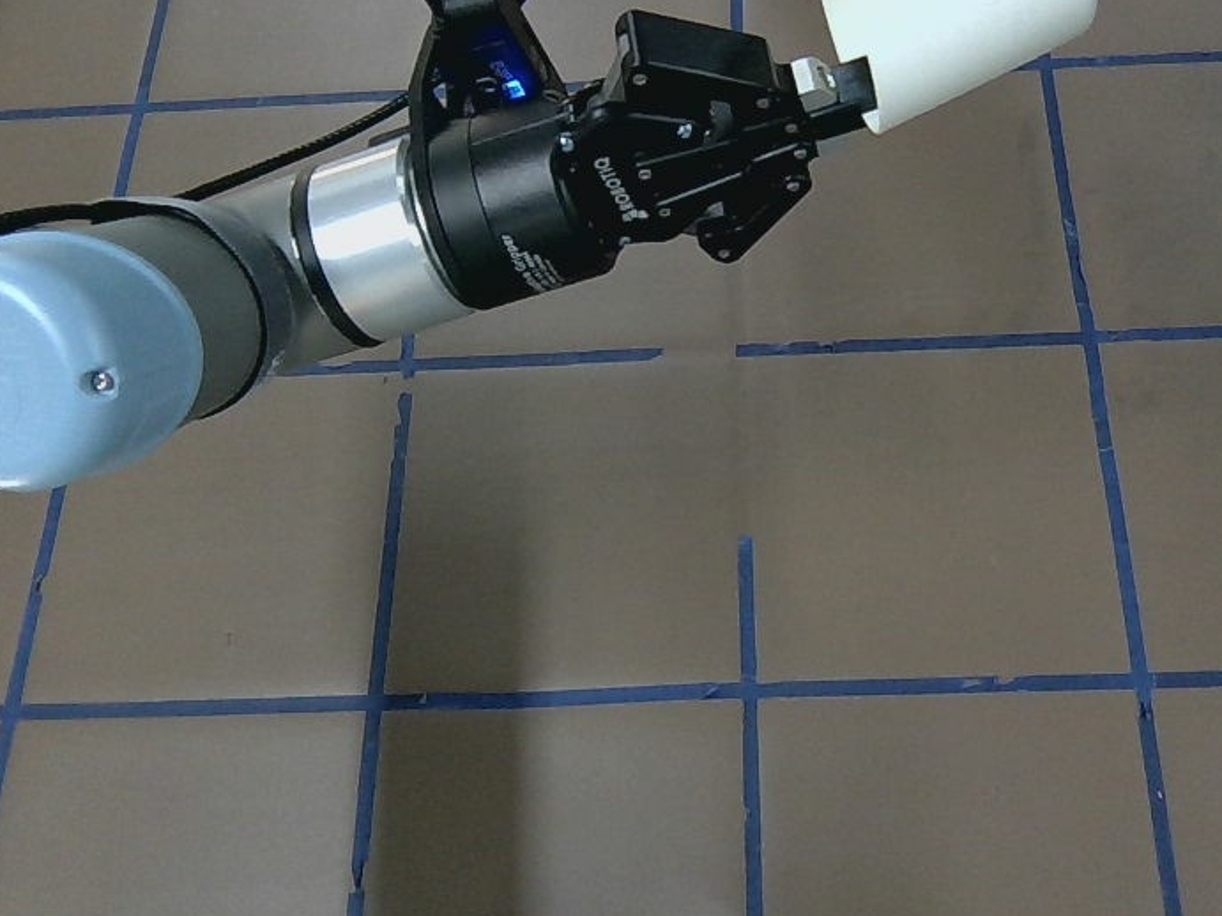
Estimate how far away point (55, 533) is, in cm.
85.9
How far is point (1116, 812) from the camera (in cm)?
74.5
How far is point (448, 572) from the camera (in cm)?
82.9
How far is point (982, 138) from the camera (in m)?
0.945
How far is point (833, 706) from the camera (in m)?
0.778
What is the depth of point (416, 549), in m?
0.836
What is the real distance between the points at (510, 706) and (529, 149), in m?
0.452
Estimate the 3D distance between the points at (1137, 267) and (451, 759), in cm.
58.3
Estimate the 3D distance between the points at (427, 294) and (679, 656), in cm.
39.5
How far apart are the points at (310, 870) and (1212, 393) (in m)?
0.664
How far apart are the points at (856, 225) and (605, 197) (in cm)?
46.7
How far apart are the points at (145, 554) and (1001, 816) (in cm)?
58.9
